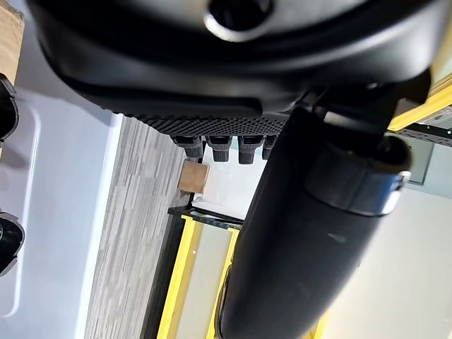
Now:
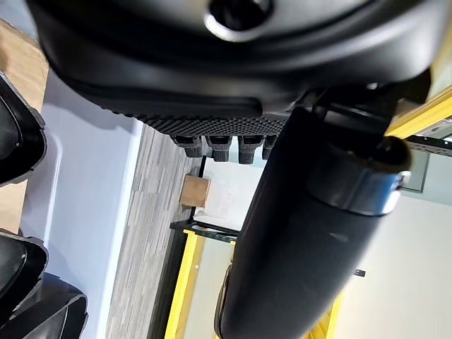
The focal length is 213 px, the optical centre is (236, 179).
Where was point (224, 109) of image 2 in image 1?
on the gripper
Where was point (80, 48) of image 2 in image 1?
on the gripper
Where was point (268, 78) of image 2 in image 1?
on the gripper
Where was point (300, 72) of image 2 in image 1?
on the gripper
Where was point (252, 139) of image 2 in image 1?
on the gripper
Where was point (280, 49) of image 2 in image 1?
on the gripper
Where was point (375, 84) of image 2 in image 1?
on the gripper
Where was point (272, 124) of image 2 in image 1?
on the gripper
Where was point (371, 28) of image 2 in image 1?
on the gripper
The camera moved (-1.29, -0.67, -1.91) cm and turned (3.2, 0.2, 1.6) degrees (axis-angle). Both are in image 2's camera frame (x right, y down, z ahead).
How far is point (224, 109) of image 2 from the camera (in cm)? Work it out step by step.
In image 1: it moves with the camera, so can't triangulate
Depth by eye: about 5.8 cm
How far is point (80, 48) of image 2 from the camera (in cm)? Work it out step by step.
In image 1: it moves with the camera, so can't triangulate
Depth by eye: about 4.6 cm
